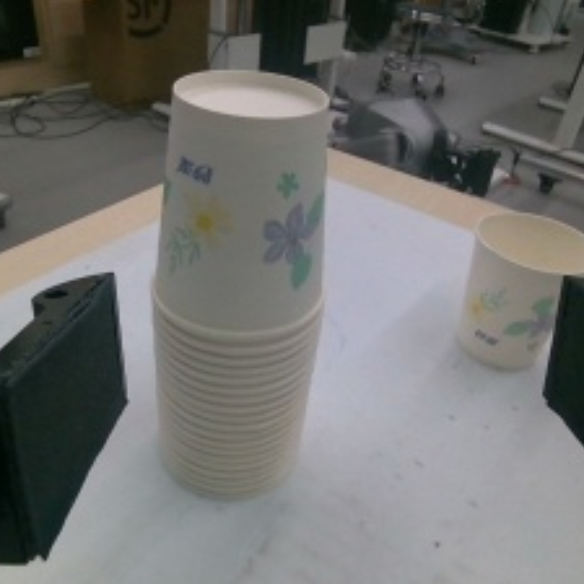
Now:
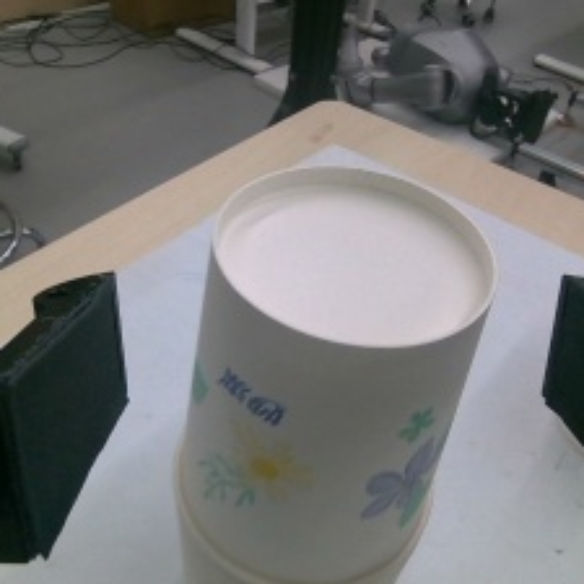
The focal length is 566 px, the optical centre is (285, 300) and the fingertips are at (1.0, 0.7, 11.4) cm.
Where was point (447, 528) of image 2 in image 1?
[365, 403]
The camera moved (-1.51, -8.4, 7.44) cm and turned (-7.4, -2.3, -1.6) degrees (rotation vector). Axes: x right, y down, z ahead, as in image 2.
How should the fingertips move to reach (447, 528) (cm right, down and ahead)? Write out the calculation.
Match in image 1: (365, 403)
Lens distortion: small
Corrected for the turn = (365, 403) rotated by (7.4, 2.3, 1.6) degrees = (385, 332)
Shift in y = 332 − 528 = -196 px
Pixels from centre = 332 − 300 = 32 px
Depth = (focal length × move down − pixels from centre × move ahead) ÷ shift = (566 × (-8.4) − 32 × 7.44) ÷ (-196) = (-4754.4 − 238.08) ÷ (-196) = -4992.48 ÷ (-196) = 25.5 cm
Right of the camera = (x − centre x) × depth ÷ focal length = (447 − 285) × 25.5 ÷ 566 = 7.3 cm
Down from the camera = (y − centre y) × depth ÷ focal length = (528 − 300) × 25.5 ÷ 566 = 10.3 cm
Offset = (right, down, depth) − fingertips = (7.3, 10.3, 25.5) − (1.0, 0.7, 11.4) = (6.3, 9.6, 14.1) cm
Would closing now pinch that exact spot? no
